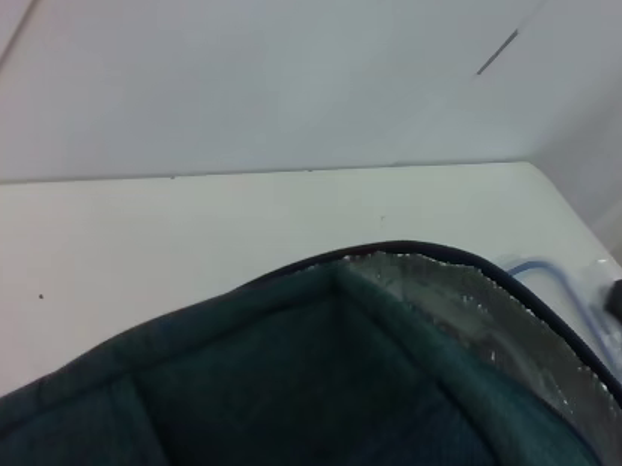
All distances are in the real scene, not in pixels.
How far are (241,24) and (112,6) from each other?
0.257 feet

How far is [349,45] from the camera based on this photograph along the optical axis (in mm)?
532

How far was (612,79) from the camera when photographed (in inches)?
32.78

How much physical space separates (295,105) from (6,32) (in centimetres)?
21.2

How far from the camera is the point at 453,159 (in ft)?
2.615

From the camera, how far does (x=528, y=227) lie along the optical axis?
2.699 ft

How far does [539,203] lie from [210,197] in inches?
16.49

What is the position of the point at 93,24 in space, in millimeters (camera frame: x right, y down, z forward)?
(-94, -91, 402)

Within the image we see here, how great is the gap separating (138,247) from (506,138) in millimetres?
435

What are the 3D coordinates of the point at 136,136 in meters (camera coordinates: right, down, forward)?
(-0.094, -0.052, 0.497)

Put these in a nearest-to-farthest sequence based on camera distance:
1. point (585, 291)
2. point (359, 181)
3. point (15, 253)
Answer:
point (15, 253), point (359, 181), point (585, 291)

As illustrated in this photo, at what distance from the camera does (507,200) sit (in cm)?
83.3

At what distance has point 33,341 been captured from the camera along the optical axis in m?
0.417

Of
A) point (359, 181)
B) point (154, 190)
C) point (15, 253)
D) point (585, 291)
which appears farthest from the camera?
point (585, 291)

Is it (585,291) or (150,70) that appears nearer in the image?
(150,70)

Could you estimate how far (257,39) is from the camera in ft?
1.564

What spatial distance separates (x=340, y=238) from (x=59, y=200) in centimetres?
20.6

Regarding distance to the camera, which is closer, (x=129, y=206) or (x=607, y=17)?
(x=129, y=206)

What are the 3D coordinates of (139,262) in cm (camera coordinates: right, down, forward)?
(-9.1, 1.6, 49.0)

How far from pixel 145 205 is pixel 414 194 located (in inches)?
10.69

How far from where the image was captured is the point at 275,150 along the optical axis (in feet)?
1.957

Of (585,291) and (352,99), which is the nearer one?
(352,99)

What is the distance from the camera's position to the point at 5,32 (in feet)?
1.240
